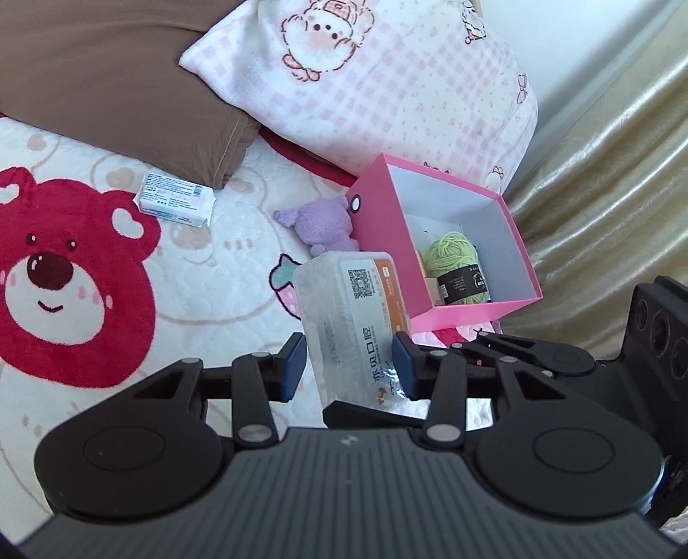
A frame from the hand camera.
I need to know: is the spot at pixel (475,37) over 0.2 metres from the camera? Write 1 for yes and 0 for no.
1
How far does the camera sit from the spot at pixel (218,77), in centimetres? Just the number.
29.0
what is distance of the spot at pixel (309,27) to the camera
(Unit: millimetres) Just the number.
281
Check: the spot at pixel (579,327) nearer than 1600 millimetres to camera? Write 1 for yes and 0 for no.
1
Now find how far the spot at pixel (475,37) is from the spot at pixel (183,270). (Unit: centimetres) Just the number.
54.7
